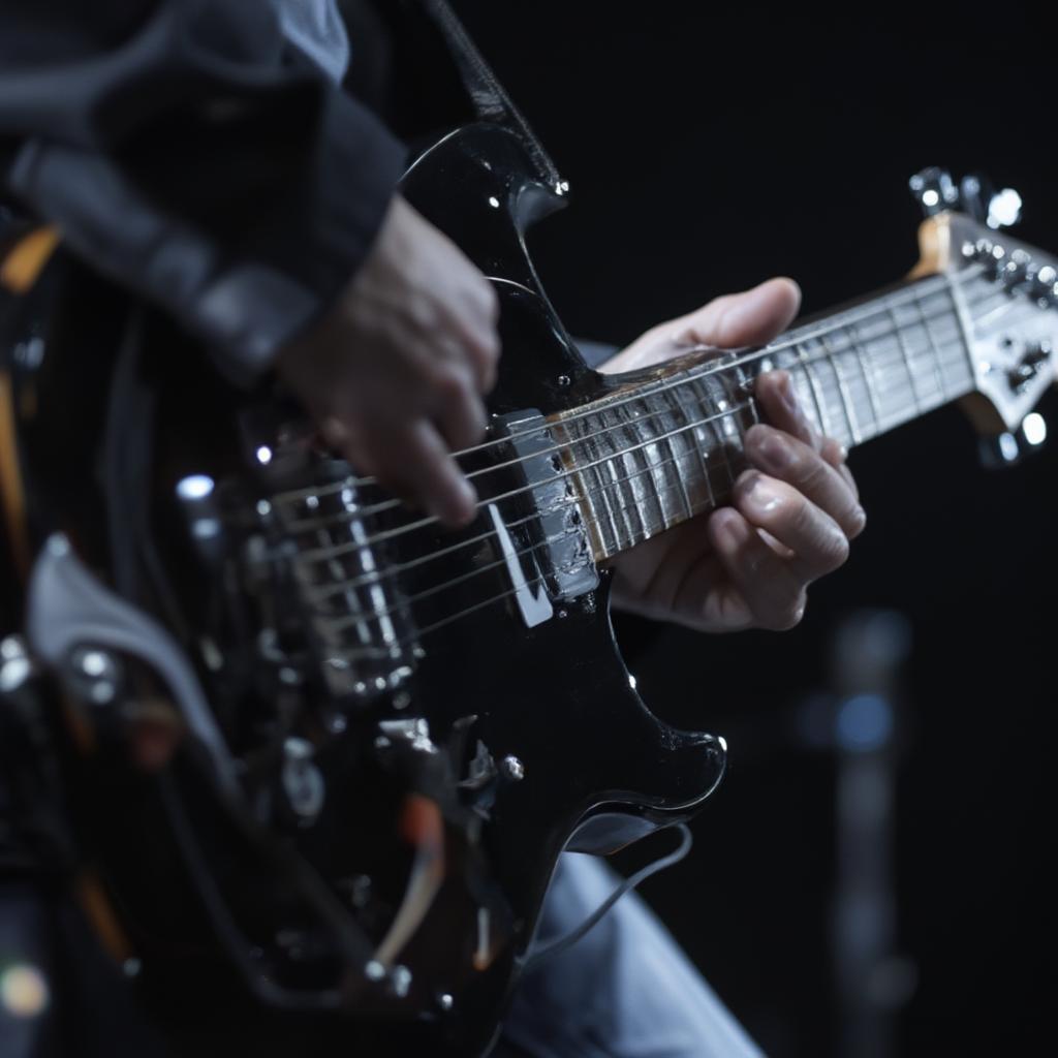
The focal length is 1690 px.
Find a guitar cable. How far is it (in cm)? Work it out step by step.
Pixel: (610, 901)
Edges: (525, 969), (692, 836)
Apparent size = sqrt((692 - 525)^2 + (969 - 836)^2) = 213 px
True size: about 8.3 cm
Distance = focal length * true size / apparent size = 1690 * 8.3 / 213 = 65.9 cm
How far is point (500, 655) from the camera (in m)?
0.587
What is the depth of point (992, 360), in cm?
85.3
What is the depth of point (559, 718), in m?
0.605
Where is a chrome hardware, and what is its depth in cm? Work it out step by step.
Pixel: (541, 524)
Edges: (527, 409), (553, 615)
Apparent size = sqrt((553 - 527)^2 + (615 - 409)^2) = 208 px
True size: about 7.5 cm
Distance = focal length * true size / apparent size = 1690 * 7.5 / 208 = 60.9 cm
